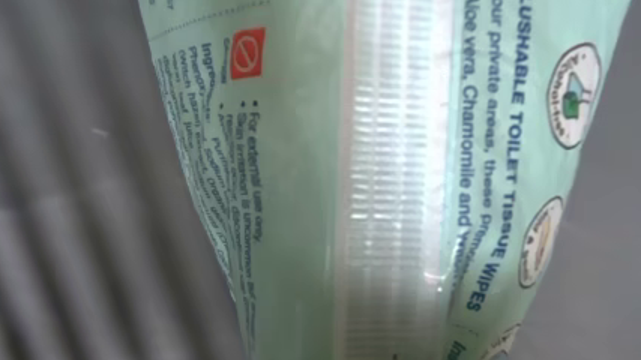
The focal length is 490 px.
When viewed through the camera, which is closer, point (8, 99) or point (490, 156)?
point (490, 156)

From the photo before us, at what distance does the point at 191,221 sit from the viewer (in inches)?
3.95

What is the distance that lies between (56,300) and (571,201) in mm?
110

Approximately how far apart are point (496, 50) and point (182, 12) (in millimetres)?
42

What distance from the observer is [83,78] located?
98 mm

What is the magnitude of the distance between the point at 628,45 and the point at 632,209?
33mm

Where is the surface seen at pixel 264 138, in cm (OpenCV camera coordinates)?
(-0.7, -0.5, 6.5)

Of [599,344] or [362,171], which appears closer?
[362,171]

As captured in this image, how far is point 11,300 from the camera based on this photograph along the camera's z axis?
104 millimetres

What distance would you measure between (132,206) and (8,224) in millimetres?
26

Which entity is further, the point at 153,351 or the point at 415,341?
the point at 153,351

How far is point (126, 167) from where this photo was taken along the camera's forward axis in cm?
10.0

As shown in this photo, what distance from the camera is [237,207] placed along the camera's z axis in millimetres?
69

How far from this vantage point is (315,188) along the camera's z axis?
2.45 inches

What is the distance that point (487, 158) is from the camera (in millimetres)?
63

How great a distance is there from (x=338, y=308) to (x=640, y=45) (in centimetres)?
8.2

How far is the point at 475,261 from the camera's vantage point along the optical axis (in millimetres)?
65

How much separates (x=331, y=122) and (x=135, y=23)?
0.056 meters

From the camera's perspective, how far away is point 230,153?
68mm

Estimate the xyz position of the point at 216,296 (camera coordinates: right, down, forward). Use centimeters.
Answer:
(-2.2, 2.4, 10.2)

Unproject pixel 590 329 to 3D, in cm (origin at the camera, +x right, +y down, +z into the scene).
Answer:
(5.8, 3.2, 10.0)
